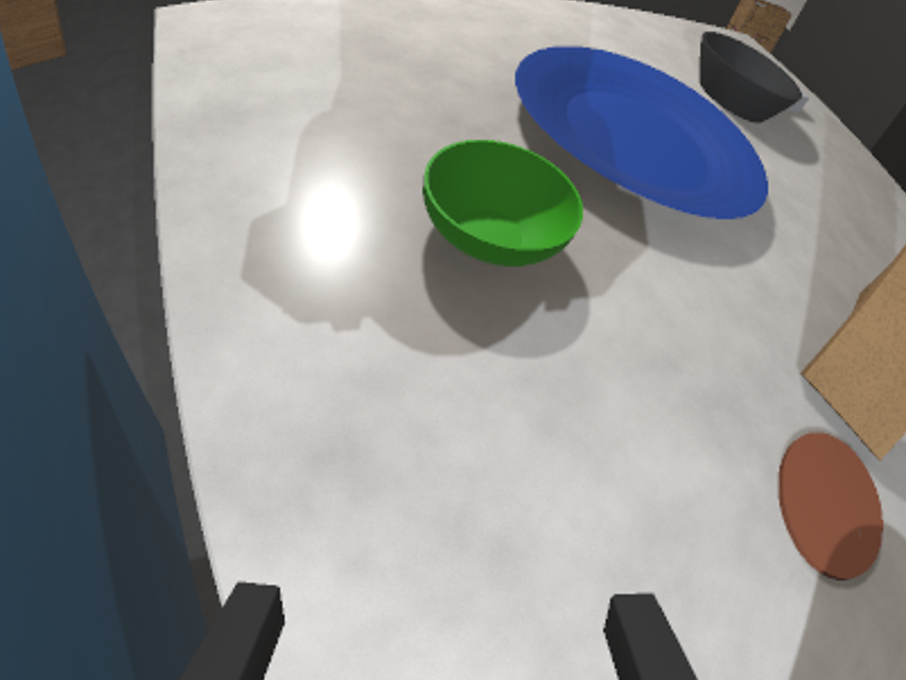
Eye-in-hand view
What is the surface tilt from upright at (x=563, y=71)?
roughly 66 degrees
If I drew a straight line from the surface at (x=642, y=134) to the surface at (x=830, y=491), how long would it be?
roughly 300 millimetres
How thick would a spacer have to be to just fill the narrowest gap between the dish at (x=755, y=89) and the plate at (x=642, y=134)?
roughly 51 millimetres
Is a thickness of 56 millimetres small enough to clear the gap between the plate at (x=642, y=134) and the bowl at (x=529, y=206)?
no
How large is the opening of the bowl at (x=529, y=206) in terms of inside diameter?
roughly 83 millimetres
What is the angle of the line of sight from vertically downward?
roughly 36 degrees
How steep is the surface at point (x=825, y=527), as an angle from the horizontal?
roughly 0 degrees
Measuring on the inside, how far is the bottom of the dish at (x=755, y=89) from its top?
roughly 46 millimetres
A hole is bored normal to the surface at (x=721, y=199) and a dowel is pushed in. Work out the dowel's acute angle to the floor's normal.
roughly 23 degrees
